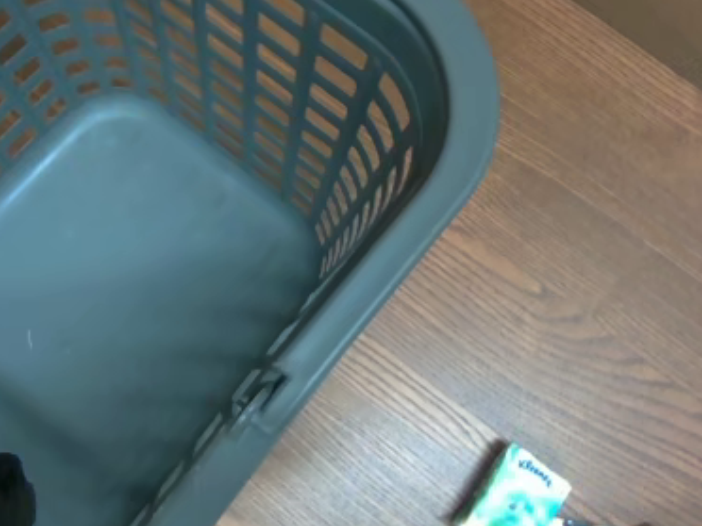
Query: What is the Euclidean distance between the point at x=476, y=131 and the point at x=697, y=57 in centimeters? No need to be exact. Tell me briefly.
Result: Looks like 48 centimetres.
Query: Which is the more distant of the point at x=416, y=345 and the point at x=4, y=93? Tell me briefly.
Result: The point at x=416, y=345 is further.
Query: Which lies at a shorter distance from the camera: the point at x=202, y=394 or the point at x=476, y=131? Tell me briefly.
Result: The nearer one is the point at x=476, y=131.
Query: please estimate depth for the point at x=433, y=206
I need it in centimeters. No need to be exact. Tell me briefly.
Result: That's 20 centimetres.
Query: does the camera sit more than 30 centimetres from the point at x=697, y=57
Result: Yes.
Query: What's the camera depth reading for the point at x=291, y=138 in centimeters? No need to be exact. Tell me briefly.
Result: Maybe 37 centimetres.
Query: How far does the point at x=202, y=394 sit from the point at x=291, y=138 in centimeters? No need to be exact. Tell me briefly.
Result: roughly 20 centimetres
